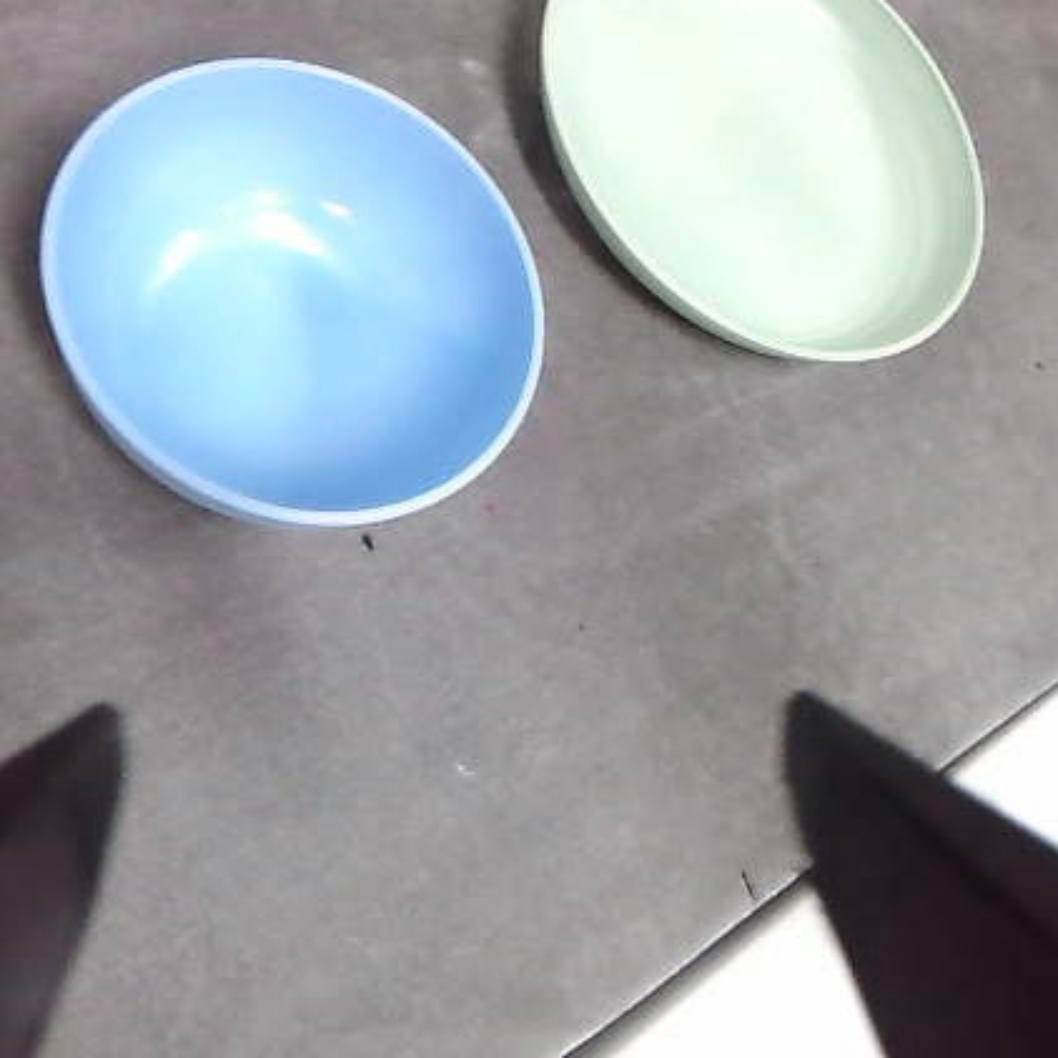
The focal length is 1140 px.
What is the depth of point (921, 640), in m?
0.416
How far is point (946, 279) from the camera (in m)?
0.459
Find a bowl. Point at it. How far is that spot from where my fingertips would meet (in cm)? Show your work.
Where the fingertips would meet: pixel (466, 731), depth ≈ 12.3 cm
Bowl: pixel (292, 282), depth ≈ 35.4 cm
Forward = object depth - fingertip depth = 35.4 - 12.3 = 23.1 cm
Right of the fingertips ≈ -5.2 cm
Down from the fingertips ≈ -8.4 cm
Straight-line distance = √(forward² + right² + down²) = √(23.1² + (-5.2)² + (-8.4)²) = 25.1 cm
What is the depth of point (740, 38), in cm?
47.3
